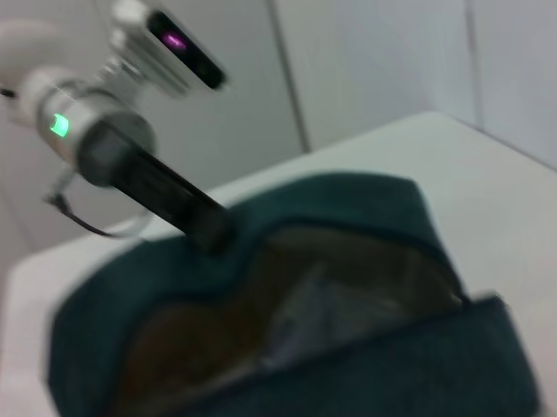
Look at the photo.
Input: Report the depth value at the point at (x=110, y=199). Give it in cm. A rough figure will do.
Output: roughly 158 cm
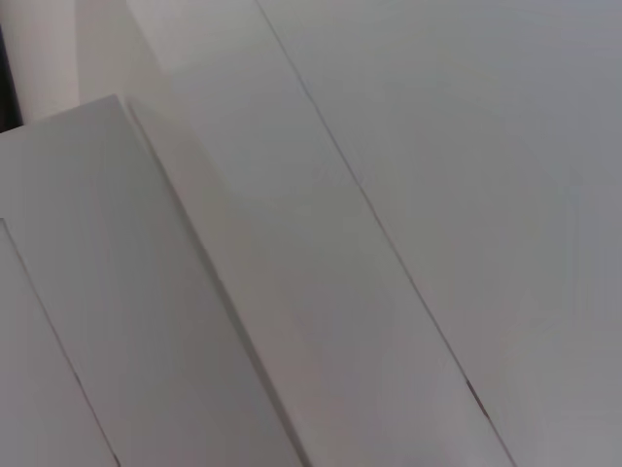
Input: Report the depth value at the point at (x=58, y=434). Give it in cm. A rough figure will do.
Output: roughly 127 cm
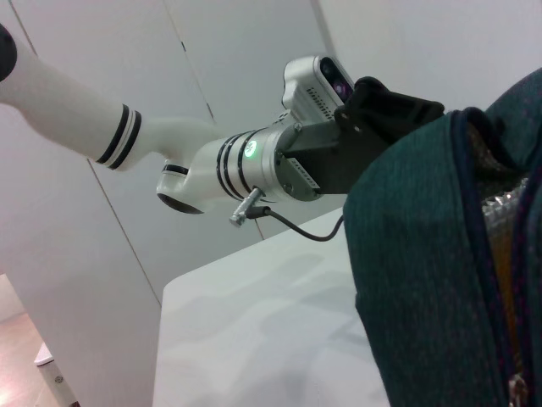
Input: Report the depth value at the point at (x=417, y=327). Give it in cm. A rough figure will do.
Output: roughly 20 cm
